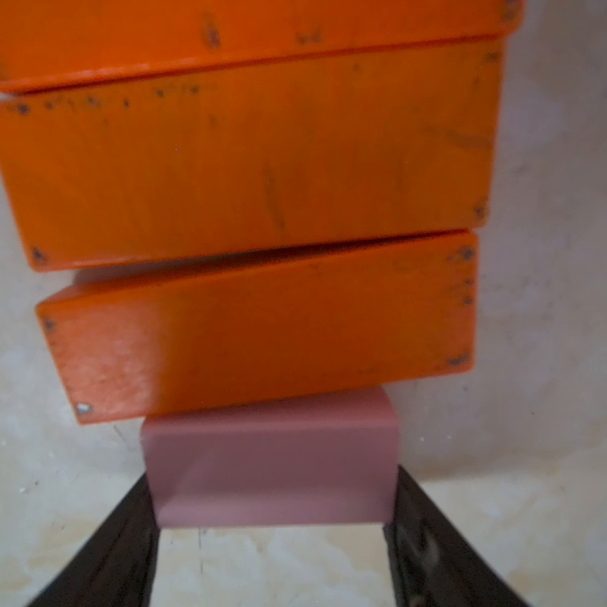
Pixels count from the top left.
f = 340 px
**Question:** how far to the pink block at (270, 441) from gripper tips in each direction
Answer in metres. Return JSON. Positive means right and up and forward.
**Answer:** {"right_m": 0.001, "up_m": 0.028, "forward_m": -0.008}

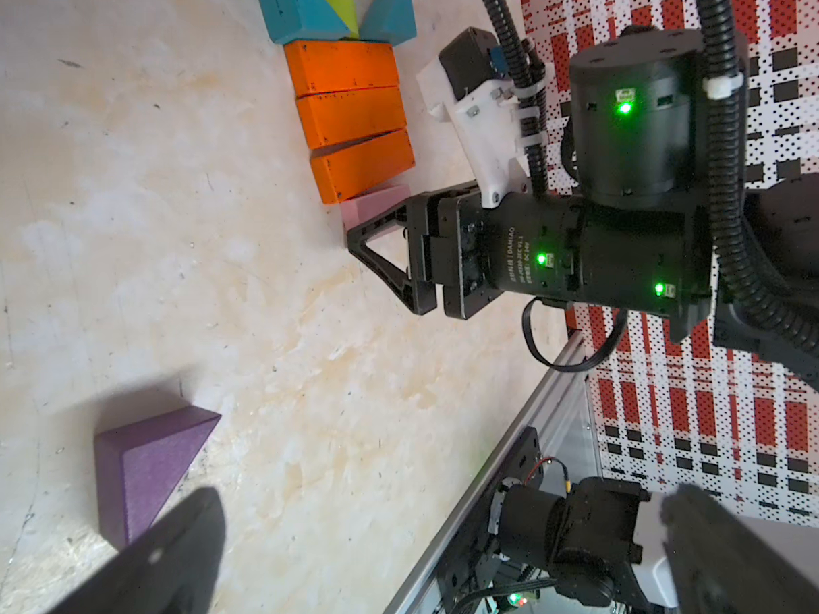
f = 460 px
**Question:** how far to the carrot at (350, 100) from gripper tips in each direction
Answer in metres. Return JSON. Count right and up and forward as positive.
**Answer:** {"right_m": -0.060, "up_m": 0.037, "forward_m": 0.247}

